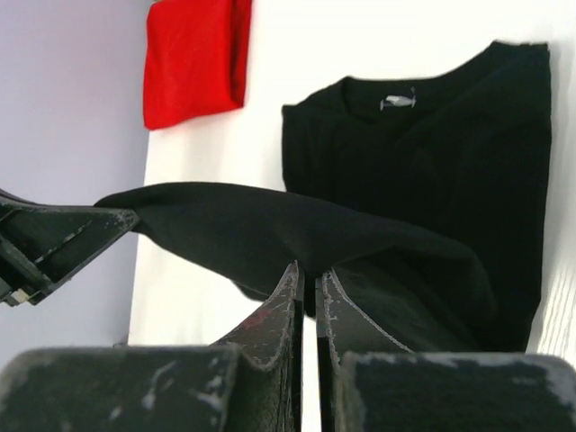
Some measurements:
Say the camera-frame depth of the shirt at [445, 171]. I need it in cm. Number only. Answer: 30.5
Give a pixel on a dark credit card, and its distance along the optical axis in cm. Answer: not in frame
